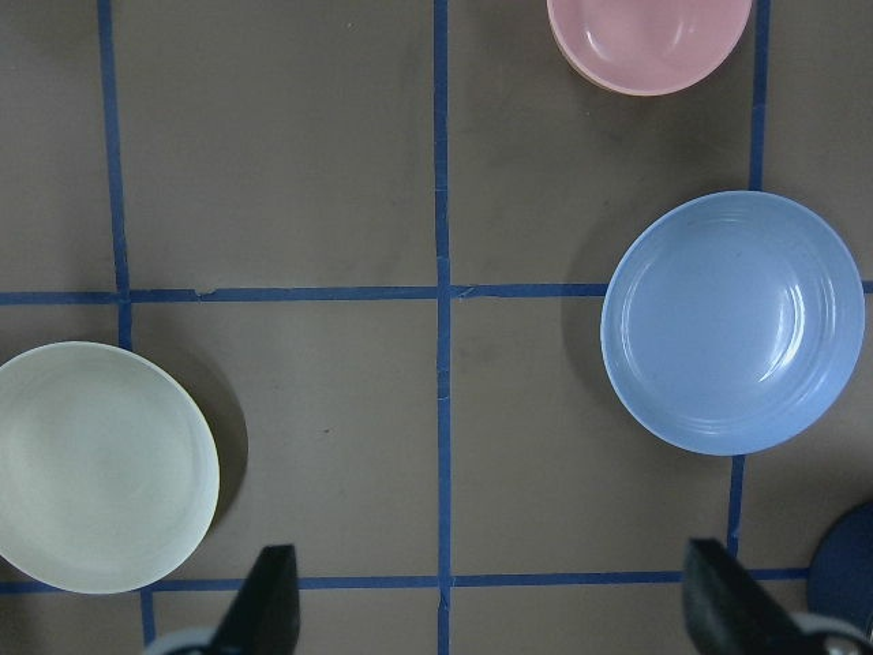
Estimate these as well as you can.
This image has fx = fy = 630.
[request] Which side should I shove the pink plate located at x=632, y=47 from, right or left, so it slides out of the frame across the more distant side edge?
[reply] right
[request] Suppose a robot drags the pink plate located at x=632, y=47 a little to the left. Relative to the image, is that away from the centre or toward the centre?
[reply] toward the centre
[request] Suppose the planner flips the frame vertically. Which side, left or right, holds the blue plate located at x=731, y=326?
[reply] right
